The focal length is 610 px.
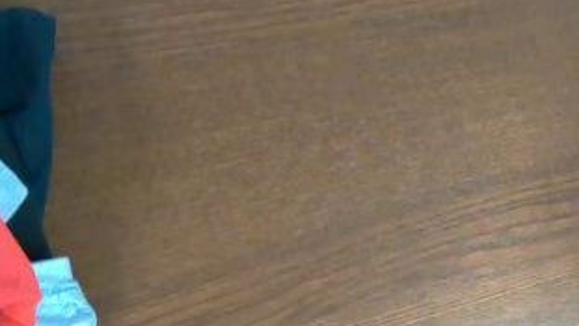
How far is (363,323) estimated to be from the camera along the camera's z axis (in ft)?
1.10

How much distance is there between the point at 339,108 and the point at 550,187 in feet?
0.48

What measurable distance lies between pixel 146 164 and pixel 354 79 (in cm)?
13.4

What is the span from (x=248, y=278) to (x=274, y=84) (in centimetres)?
11.6

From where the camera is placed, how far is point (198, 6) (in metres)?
0.38

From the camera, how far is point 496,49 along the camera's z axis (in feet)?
1.30

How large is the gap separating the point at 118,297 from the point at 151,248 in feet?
0.10

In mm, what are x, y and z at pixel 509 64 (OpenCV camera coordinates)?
(147, -66, 395)

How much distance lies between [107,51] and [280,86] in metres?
0.10

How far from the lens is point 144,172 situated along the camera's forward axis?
0.34 metres

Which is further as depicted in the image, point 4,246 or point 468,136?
point 468,136

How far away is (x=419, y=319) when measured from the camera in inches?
13.38

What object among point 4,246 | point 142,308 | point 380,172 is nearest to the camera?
point 4,246

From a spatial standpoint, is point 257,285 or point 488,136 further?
point 488,136

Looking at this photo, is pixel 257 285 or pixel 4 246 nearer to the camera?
pixel 4 246

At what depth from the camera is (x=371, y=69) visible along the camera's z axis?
380 millimetres

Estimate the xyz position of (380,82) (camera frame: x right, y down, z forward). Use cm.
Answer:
(5.8, -5.0, 37.8)

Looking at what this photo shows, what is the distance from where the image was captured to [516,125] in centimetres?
38.3

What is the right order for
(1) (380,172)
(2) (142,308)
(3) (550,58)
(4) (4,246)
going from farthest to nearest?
1. (3) (550,58)
2. (1) (380,172)
3. (2) (142,308)
4. (4) (4,246)

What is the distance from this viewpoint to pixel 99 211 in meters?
0.34

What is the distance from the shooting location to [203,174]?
348 mm

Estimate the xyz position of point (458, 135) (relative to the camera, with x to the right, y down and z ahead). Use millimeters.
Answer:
(107, -18, 376)

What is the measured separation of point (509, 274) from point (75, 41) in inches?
11.30
